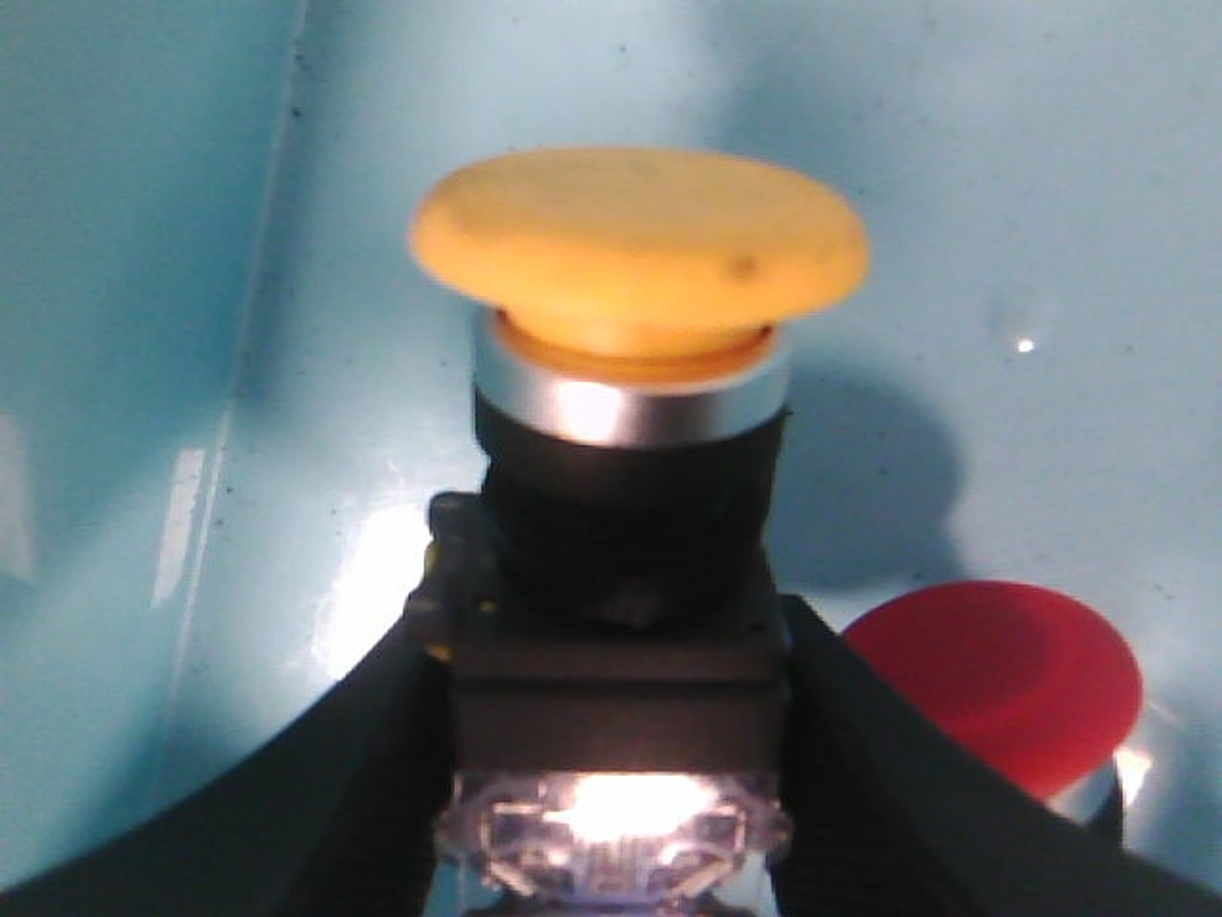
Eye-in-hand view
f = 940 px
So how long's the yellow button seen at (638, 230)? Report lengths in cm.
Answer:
3.7 centimetres
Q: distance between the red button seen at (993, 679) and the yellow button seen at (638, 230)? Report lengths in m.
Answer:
0.077 metres
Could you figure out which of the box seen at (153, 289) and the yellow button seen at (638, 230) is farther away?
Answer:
The box
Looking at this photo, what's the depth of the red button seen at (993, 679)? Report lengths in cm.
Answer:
11.6 centimetres
